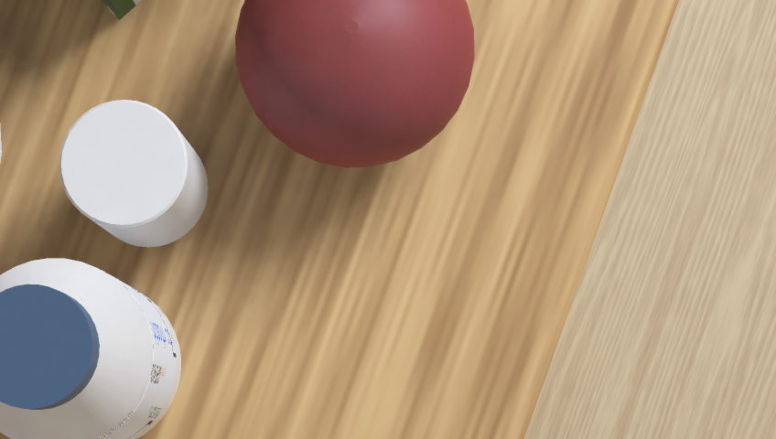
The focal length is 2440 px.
Would the surface at column 314, row 96 be more than 40 in from the camera in this shot? (Y/N)
N

Now find how far the bottle @ column 81, row 354 is from the ball @ column 355, row 73.
around 4.5 in

What distance is the bottle @ column 81, row 354 from the camera at?
around 23.1 in

Please tell me the depth of the ball @ column 355, row 73 as seen from the camera.
around 25.5 in

Find the depth of the cylinder @ column 134, row 173.
around 25.6 in

